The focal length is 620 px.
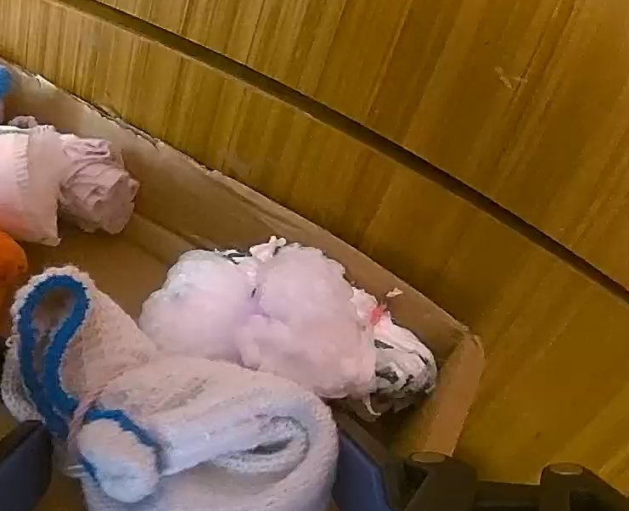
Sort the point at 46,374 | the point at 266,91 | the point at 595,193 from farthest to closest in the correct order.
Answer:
the point at 266,91, the point at 595,193, the point at 46,374

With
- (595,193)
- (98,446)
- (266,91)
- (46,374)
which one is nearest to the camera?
(98,446)

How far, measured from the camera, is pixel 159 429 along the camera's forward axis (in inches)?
4.20

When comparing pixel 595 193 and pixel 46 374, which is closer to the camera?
pixel 46 374

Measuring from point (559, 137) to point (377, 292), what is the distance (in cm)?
7.1

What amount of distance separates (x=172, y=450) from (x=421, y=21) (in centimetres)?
12.2

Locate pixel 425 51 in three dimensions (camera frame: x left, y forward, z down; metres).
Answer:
(-0.031, 0.161, -0.054)

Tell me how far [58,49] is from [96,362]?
13.0cm

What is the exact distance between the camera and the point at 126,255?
8.38 inches

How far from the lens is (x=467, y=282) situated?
187mm

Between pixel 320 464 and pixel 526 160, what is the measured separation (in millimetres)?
101

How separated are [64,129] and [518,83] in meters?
0.15

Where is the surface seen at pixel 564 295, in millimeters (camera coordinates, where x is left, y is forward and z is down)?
(-74, 176, 11)

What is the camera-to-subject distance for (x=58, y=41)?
8.11 inches

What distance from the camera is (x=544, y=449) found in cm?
20.1

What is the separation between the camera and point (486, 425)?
207mm

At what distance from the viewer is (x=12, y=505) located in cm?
8.9

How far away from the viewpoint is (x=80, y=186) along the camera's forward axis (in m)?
0.20

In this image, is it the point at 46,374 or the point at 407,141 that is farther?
the point at 407,141

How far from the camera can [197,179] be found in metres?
0.20

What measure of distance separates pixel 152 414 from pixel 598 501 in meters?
0.08

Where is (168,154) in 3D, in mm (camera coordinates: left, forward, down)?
(47, 201, -34)
